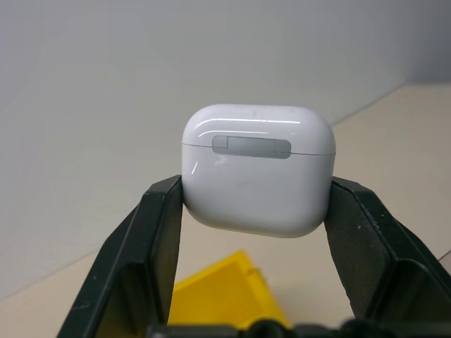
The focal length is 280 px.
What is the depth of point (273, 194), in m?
0.087
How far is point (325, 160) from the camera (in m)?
0.084
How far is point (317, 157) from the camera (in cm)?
8.3
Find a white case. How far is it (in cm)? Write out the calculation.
Position in the image: (257, 165)
Opposite edges: (183, 168), (332, 173)
Size in the image = √((332 − 183)² + (173 − 168)²) = 149 px
Physical size ≈ 4.8 cm
Distance = focal length × physical size / size in the image = 280 × 4.8 / 149 = 9.0 cm
